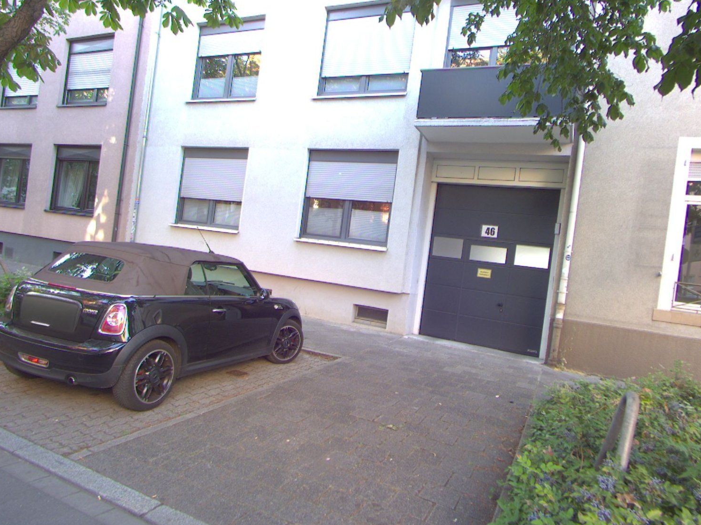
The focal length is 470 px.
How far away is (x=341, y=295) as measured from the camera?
9.79m

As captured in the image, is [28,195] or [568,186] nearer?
[568,186]

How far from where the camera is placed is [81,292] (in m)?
4.07

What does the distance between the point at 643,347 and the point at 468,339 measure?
298cm

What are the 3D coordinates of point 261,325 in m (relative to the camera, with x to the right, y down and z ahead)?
(-1.08, 0.74, 5.72)

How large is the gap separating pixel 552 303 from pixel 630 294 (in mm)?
1276

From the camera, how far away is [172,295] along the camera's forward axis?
14.9 ft

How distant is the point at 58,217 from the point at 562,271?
13.5 metres

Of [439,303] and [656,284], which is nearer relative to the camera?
[656,284]

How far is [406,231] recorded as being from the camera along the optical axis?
9074mm

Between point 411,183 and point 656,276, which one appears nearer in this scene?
point 656,276

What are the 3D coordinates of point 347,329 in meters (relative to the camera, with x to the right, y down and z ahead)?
(-0.05, 1.30, 9.30)

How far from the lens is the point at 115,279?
4.19 m

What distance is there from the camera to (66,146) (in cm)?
1393

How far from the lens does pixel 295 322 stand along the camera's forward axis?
6.81 meters

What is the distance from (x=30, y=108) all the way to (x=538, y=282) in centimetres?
1573

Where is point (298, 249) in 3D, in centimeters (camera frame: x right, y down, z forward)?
(-112, -26, 1012)

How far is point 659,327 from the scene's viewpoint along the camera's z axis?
285 inches

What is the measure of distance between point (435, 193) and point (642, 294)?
4.07m

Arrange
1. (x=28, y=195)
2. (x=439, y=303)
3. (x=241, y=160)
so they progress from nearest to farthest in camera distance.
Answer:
1. (x=439, y=303)
2. (x=241, y=160)
3. (x=28, y=195)

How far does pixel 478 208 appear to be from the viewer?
919cm

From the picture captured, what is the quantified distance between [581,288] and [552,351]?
1134 mm

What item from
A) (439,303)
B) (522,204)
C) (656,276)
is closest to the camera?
(656,276)
